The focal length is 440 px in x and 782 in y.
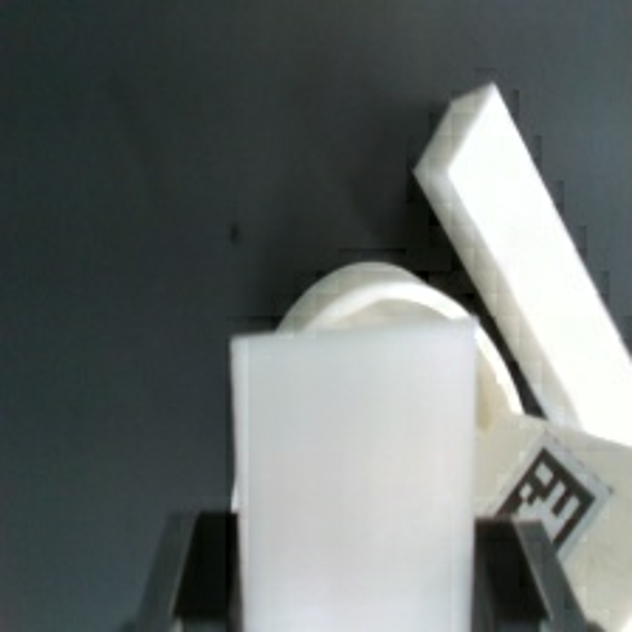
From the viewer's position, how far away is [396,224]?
0.554ft

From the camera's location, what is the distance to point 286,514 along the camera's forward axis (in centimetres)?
7.4

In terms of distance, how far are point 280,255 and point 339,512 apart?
9.7 centimetres

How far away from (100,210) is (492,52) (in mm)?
146

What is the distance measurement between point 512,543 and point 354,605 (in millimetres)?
29

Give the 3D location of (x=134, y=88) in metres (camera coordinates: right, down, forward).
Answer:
(-0.064, -0.043, 0.153)

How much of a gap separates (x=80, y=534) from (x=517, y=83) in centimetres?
18.9

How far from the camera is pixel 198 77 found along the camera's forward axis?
156 millimetres

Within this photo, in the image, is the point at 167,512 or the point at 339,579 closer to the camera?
the point at 339,579

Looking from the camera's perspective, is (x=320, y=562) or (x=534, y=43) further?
(x=534, y=43)

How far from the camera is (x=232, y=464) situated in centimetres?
16.8

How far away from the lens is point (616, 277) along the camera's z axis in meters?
0.18

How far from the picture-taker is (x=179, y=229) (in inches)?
6.27

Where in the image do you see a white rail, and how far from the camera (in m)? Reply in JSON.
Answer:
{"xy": [523, 227], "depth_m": 0.144}

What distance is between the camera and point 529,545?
0.259 ft

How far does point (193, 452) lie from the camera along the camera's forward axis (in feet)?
0.55

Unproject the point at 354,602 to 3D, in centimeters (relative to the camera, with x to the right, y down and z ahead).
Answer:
(0.6, 2.8, 7.5)
